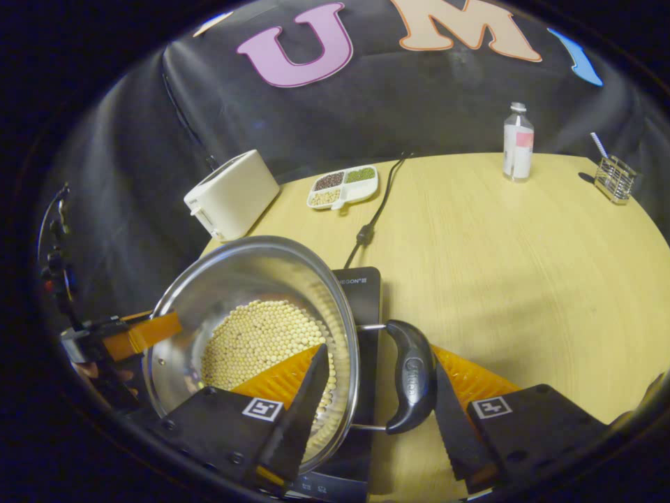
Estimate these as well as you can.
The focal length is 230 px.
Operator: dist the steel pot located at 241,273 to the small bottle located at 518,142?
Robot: 50 cm
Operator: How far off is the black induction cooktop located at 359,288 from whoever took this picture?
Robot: 23 cm
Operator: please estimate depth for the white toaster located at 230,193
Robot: 42 cm
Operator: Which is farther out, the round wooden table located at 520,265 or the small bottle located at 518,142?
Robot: the small bottle
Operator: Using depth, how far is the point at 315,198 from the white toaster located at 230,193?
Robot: 18 cm
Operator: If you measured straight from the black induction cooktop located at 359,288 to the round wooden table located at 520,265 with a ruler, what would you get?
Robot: 22 cm
